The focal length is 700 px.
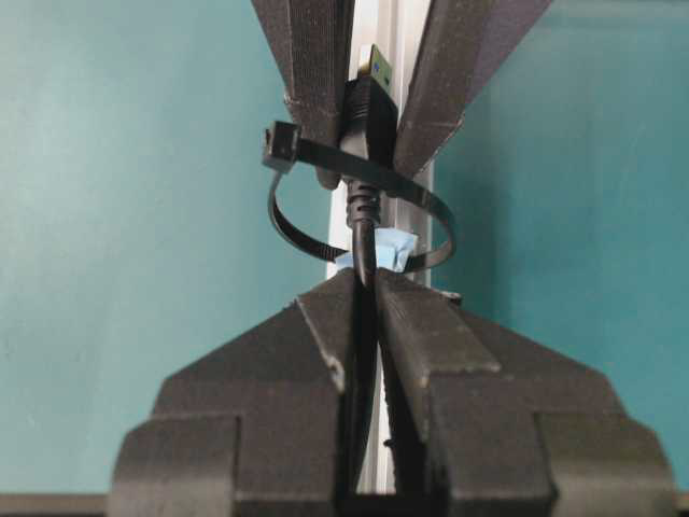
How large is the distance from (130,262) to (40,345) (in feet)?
0.126

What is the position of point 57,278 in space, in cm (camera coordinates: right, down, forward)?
(-9.3, 0.3, 23.1)

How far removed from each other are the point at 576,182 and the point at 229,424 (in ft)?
0.598

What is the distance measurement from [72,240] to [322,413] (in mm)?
188

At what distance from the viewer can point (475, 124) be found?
235mm

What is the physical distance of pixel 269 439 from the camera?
6.9 cm

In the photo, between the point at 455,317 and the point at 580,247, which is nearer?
the point at 455,317

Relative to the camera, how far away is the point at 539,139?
23.1 cm

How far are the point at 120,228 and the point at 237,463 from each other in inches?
7.26

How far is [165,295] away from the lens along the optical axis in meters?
0.225

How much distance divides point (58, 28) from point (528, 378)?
0.253 meters

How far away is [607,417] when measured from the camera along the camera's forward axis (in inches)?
2.87

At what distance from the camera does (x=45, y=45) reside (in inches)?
10.52

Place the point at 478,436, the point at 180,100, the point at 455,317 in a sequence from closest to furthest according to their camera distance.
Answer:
the point at 478,436, the point at 455,317, the point at 180,100

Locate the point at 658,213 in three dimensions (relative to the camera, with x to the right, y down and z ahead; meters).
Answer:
(0.100, -0.017, 0.219)

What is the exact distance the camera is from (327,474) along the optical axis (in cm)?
6.5

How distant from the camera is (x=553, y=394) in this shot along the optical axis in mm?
76

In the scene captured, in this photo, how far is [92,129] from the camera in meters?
0.253

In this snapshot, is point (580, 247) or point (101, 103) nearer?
point (580, 247)

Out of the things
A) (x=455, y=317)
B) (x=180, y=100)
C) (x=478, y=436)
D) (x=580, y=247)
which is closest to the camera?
(x=478, y=436)

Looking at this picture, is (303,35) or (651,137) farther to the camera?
(651,137)

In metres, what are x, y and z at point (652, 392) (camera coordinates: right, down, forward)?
(0.090, 0.036, 0.202)

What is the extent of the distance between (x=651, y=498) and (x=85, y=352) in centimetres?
19.0
